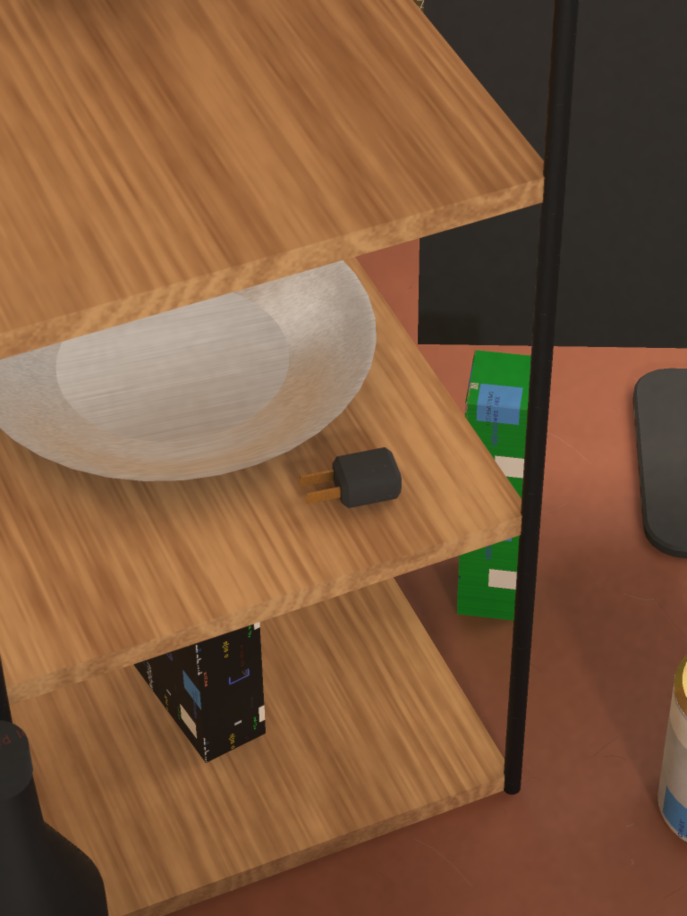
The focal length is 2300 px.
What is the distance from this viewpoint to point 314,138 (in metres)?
1.031

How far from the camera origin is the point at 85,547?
115.0 centimetres

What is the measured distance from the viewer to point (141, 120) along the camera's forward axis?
3.417 feet

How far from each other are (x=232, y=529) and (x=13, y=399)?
142 mm

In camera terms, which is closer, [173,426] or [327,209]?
[327,209]

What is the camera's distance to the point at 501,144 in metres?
1.026

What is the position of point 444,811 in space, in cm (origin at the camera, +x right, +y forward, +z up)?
(5.8, 131.4, -20.3)

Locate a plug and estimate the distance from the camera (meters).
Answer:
(358, 479), 1.156 meters

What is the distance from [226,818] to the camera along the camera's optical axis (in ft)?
4.253

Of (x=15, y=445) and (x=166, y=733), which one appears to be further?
(x=166, y=733)

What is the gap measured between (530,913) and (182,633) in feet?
0.948

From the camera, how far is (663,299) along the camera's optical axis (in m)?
1.404

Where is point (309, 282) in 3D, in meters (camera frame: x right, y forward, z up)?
(-0.019, 1.269, 0.097)

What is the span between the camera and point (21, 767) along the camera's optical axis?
96.8 cm

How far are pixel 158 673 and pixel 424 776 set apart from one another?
0.542 ft

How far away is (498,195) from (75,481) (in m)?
0.300

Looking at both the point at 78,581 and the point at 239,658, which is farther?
the point at 239,658

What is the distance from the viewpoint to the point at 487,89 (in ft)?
4.256
